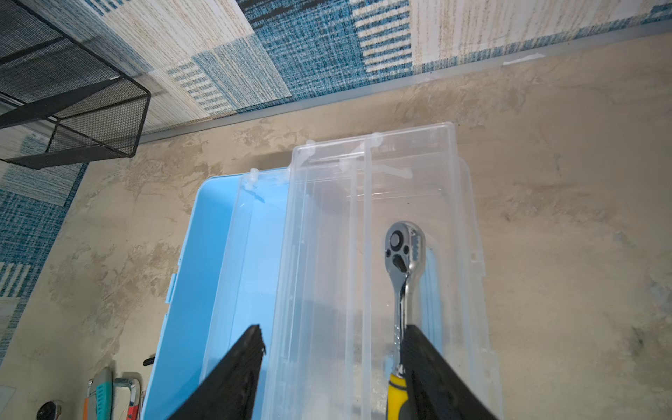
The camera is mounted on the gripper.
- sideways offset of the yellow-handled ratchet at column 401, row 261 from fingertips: 4.6 cm to the right
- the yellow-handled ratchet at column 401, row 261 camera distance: 15.0 cm
